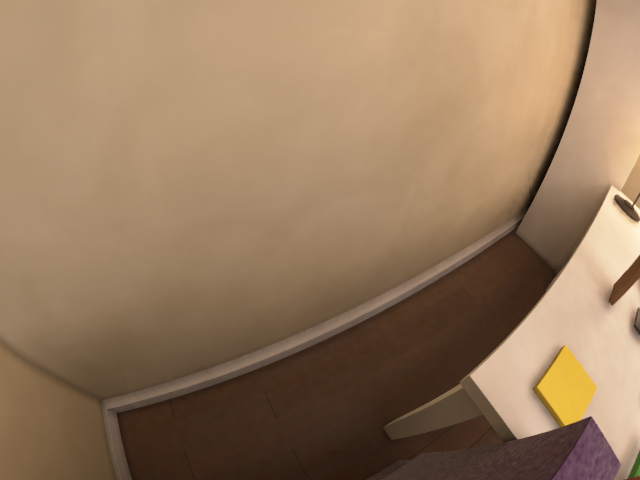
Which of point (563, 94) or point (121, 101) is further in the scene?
point (563, 94)

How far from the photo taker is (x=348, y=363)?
111.2cm

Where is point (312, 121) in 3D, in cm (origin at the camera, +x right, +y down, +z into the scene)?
(-1.6, -24.7, 52.3)

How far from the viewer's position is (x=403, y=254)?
1.11m

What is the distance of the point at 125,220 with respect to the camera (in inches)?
17.79

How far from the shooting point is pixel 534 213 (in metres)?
1.51

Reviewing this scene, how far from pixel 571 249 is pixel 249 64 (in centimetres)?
208.3

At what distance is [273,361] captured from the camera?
43.49 inches

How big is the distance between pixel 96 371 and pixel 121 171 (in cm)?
82.6

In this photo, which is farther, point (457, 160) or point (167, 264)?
point (457, 160)

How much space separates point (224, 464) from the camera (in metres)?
0.77

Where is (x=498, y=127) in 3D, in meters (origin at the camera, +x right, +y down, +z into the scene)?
(0.719, -0.453, 0.852)

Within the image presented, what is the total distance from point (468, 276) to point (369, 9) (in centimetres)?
148.2

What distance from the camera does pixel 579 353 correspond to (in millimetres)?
332

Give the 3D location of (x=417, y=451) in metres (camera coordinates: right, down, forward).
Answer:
(0.397, 0.862, 0.808)

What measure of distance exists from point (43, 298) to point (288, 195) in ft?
2.35

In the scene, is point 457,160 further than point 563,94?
No

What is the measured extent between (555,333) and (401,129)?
0.61 meters

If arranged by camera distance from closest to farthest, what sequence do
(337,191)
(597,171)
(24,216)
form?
(24,216), (337,191), (597,171)

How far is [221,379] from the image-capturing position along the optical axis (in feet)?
3.31

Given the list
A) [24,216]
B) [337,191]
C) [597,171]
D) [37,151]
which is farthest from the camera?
[597,171]

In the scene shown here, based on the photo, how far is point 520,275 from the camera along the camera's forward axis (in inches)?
56.19

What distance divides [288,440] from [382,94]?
3.978ft
